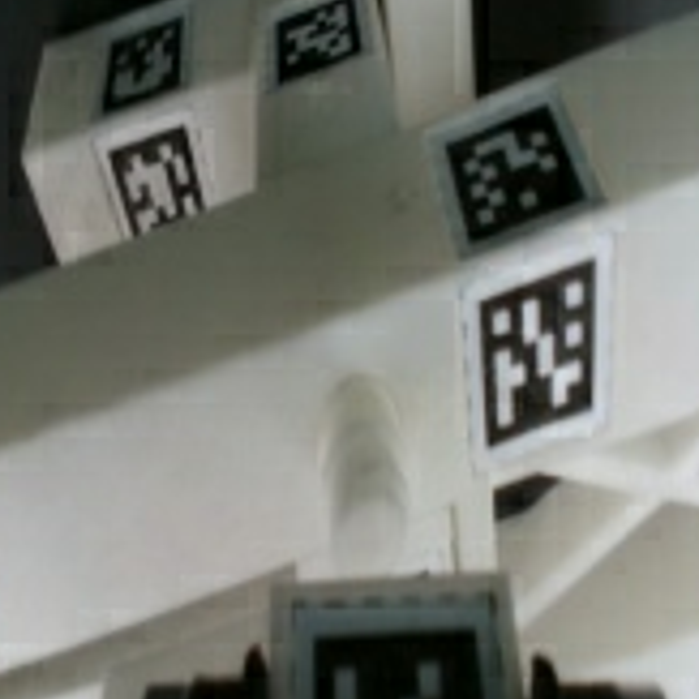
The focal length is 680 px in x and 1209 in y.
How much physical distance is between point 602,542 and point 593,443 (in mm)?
28

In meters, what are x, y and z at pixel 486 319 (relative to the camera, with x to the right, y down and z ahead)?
(0.023, -0.003, 0.115)

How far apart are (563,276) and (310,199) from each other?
4.7 centimetres

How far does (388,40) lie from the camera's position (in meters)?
0.17

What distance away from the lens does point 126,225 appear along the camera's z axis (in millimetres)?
181

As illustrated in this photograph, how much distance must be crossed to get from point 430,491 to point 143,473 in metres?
0.05

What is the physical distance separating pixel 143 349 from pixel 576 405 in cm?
7.8

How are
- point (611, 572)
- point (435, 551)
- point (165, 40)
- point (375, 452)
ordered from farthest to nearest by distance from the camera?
1. point (165, 40)
2. point (611, 572)
3. point (435, 551)
4. point (375, 452)

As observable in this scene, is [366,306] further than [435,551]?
No

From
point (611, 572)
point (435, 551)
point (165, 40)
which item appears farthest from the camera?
point (165, 40)

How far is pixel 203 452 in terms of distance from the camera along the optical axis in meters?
0.12

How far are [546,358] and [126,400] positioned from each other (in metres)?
0.07

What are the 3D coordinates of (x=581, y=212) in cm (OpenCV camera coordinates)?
(3.9, -1.3, 11.3)

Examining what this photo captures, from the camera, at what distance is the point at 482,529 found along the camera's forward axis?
0.14m

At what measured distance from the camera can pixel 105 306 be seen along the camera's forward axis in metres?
0.13

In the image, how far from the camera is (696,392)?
0.12m

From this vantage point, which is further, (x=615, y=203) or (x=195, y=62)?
(x=195, y=62)

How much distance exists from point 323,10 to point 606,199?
0.270ft

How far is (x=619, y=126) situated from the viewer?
121mm

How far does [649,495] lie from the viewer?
0.479 feet

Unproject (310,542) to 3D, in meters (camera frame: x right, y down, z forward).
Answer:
(-0.007, 0.021, 0.129)

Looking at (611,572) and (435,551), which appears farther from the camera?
(611,572)

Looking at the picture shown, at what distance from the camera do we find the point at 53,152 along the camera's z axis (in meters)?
0.17
